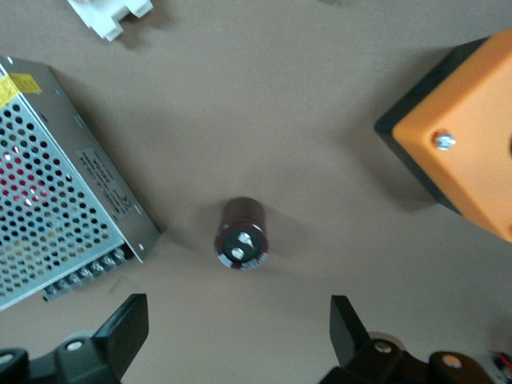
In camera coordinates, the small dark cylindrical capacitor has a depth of 16.8cm.
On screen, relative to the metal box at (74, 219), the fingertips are lower.
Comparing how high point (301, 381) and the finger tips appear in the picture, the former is lower.
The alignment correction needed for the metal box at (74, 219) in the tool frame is 9.3cm left and 4.8cm up.
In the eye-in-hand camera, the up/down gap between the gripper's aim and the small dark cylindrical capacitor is 3.8cm up.
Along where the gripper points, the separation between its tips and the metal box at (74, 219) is 1.3cm.
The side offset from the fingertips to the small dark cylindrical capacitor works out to 0.1cm right.
